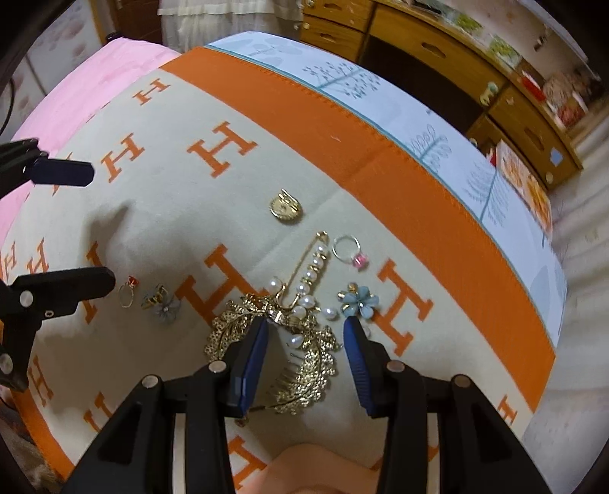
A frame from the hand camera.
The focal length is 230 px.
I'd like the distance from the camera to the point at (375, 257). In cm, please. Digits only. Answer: 14.6
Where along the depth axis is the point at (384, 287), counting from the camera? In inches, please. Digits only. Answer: 5.5
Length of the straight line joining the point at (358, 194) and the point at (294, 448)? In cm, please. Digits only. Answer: 17.4
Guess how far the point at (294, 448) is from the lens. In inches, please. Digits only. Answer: 4.2
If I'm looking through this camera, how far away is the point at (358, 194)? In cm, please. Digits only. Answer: 15.7
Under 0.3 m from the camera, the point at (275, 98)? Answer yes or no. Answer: Yes
